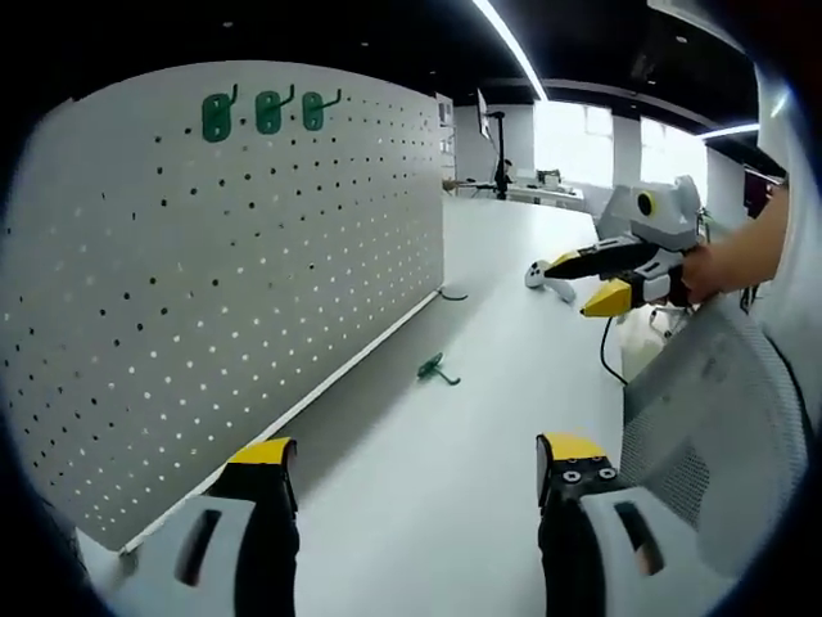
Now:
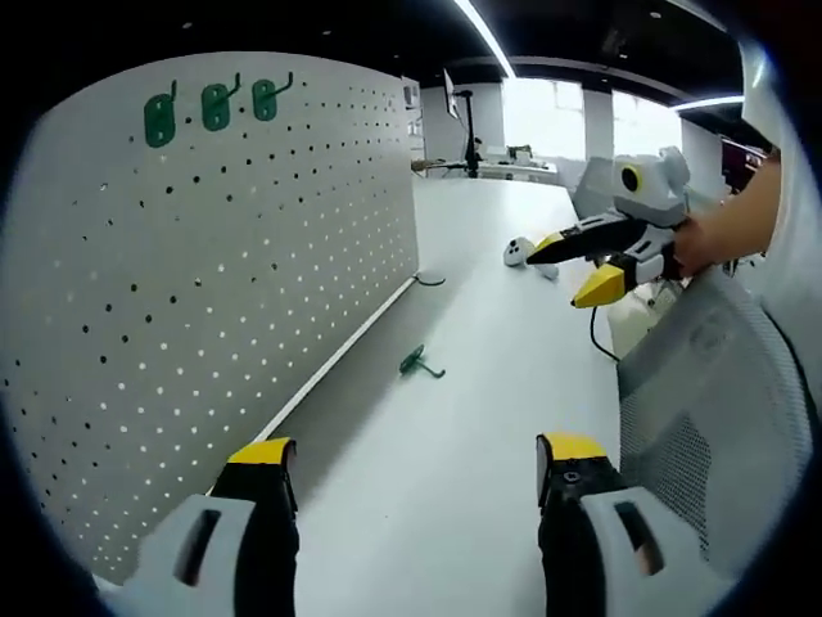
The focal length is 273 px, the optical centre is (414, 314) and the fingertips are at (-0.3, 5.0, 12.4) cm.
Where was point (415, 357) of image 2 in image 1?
[434, 364]
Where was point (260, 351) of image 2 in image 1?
[270, 354]
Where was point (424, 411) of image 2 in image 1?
[437, 417]
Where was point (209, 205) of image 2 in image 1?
[232, 210]
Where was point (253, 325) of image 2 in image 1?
[266, 329]
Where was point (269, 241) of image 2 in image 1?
[290, 249]
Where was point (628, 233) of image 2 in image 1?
[640, 254]
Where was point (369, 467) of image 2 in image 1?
[376, 466]
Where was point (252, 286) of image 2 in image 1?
[268, 291]
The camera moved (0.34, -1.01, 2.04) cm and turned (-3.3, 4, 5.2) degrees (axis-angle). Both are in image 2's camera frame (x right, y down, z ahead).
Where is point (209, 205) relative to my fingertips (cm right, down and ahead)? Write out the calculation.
Match in image 1: (232, 210)
Lens distortion: too large to triangulate
Depth by eye: about 15.5 cm
Right of the camera: about -16.0 cm
Down from the camera: about -8.5 cm
From the fingertips = (right, down, depth) - fingertips = (-16.0, -8.5, 15.5) - (-0.3, 5.0, 12.4) = (-15.7, -13.5, 3.1) cm
Would closing now pinch that exact spot? no
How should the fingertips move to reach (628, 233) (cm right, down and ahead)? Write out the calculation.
Match in image 1: (640, 254)
Lens distortion: too large to triangulate
Depth by eye: about 20.4 cm
Right of the camera: about 21.8 cm
Down from the camera: about -8.2 cm
From the fingertips = (right, down, depth) - fingertips = (21.8, -8.2, 20.4) - (-0.3, 5.0, 12.4) = (22.1, -13.2, 8.0) cm
Would closing now pinch that exact spot? no
